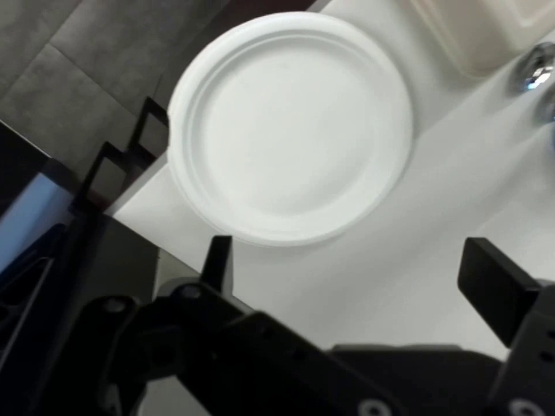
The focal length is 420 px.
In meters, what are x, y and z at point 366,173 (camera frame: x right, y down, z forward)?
(0.087, -0.034, 0.417)

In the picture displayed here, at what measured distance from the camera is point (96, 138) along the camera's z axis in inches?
47.00

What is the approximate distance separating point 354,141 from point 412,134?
0.052m

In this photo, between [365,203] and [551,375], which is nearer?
[551,375]

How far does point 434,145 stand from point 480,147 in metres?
0.051

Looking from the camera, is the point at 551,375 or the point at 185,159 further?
the point at 185,159

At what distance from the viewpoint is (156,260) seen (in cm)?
41.3

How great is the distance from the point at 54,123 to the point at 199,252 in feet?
3.080

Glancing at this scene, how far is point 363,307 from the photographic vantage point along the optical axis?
529 mm

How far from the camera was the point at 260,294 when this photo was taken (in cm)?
49.1

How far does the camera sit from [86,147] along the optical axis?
3.942 ft

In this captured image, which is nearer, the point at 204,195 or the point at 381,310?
the point at 204,195

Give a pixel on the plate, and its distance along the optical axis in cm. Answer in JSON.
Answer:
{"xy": [291, 130], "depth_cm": 38.8}

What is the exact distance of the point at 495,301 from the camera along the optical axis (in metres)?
0.138

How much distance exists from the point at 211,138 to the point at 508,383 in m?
0.328

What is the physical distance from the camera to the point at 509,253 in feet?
1.701

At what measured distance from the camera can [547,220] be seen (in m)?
0.502

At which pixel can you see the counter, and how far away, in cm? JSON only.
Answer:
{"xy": [459, 203], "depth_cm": 46.8}

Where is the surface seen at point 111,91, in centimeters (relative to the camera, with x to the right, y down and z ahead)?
(-45.1, -31.7, 114.0)
